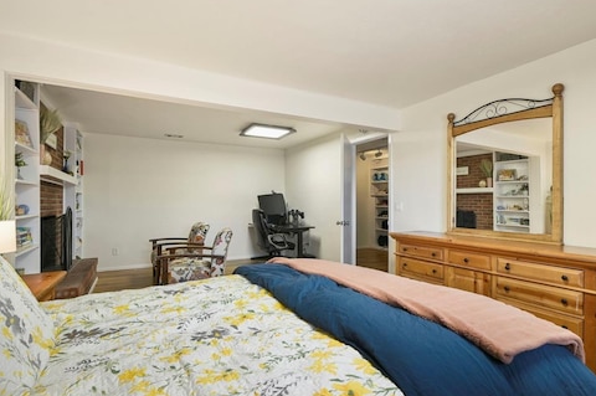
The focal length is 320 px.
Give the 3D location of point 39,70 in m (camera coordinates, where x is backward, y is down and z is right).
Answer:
(-2.33, -0.91, -1.84)

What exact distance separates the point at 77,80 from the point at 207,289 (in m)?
1.91

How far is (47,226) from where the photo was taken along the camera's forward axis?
3.61 metres

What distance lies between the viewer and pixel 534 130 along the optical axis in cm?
262

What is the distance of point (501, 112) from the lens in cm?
287

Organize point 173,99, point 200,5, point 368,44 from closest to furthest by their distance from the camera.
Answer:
point 200,5, point 368,44, point 173,99

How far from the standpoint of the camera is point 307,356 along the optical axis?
1001 millimetres

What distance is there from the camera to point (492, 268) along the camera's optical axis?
94.5 inches

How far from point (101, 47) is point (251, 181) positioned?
4.27m

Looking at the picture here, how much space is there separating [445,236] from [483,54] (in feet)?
5.30

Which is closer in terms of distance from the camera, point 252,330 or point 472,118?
point 252,330

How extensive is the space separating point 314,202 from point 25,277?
13.8 feet

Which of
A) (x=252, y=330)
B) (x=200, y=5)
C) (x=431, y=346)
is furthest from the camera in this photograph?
(x=200, y=5)

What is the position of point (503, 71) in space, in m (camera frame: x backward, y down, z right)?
(-2.82, -1.15, 1.87)

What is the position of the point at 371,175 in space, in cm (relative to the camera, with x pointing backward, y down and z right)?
(-787, -56, 187)

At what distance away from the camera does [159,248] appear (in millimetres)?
4370

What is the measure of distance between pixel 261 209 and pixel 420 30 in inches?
180

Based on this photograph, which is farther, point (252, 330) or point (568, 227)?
point (568, 227)

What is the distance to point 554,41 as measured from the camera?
7.49 ft

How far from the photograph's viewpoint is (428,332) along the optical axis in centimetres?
102

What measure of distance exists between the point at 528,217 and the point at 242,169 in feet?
16.5

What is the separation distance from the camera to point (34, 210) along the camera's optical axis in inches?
119
